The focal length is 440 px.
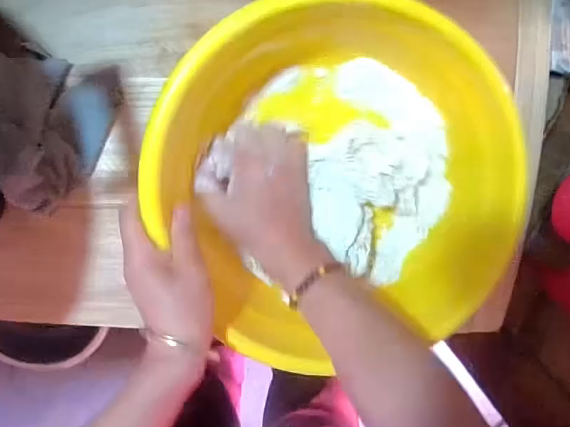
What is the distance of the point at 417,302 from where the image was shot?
38.8cm

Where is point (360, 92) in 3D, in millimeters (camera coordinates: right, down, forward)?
(71, -117, 401)

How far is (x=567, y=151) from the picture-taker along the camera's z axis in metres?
0.602

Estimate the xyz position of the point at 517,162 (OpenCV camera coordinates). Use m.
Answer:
(0.190, -0.048, 0.320)

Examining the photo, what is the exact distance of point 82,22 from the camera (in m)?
0.354

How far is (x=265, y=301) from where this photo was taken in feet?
1.189

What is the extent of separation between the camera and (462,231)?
375 mm

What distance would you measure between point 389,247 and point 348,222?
0.071 meters

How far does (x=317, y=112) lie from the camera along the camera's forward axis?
404 mm

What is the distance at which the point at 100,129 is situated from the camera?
0.382 metres

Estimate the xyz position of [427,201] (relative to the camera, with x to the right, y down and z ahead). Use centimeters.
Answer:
(14.4, -1.5, 42.5)

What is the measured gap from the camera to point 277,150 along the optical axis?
1.193 feet

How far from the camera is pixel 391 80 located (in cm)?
40.4
